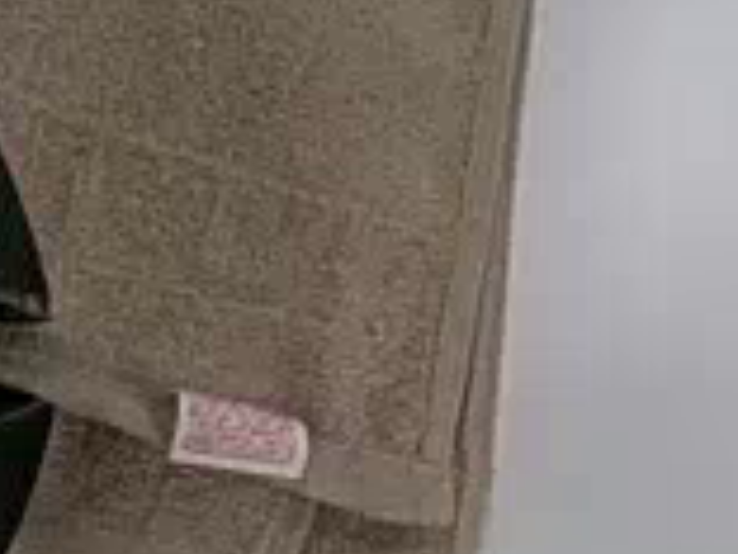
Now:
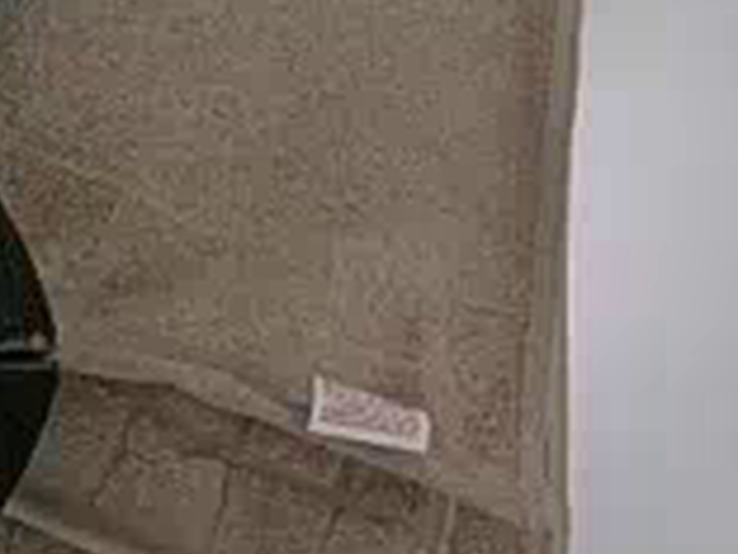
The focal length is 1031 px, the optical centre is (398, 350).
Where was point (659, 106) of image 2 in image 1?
out of view
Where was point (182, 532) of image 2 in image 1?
out of view
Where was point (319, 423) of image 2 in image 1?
moved
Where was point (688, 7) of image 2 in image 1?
out of view
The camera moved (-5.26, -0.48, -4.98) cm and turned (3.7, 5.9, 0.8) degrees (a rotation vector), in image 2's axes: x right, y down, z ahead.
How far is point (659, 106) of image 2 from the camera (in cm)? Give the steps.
Same point in image 1: out of view, so can't triangulate
Depth by eye ≈ 39.2 cm
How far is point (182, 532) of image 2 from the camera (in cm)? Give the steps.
Same point in image 1: out of view, so can't triangulate
Depth by eye ≈ 24.4 cm
